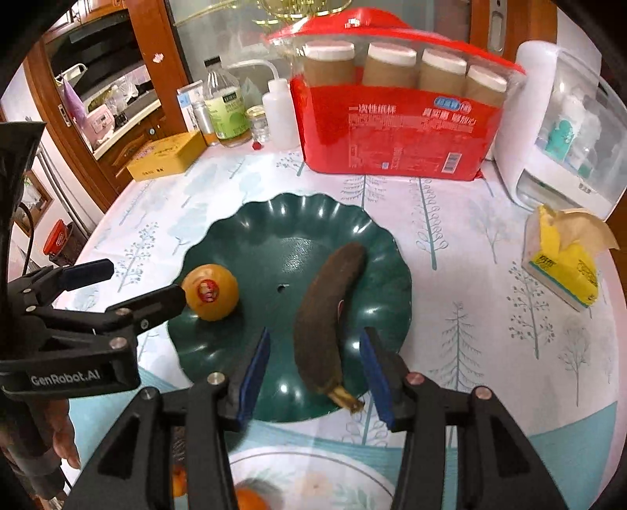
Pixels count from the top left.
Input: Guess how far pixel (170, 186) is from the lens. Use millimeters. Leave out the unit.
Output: 378
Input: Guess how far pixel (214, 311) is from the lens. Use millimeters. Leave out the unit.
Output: 195
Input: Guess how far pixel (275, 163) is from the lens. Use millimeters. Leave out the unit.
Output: 363
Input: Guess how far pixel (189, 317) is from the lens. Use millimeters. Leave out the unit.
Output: 217
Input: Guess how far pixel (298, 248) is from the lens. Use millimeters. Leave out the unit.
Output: 260
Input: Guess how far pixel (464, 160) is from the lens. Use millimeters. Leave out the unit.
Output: 268
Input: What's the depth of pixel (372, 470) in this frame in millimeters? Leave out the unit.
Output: 144
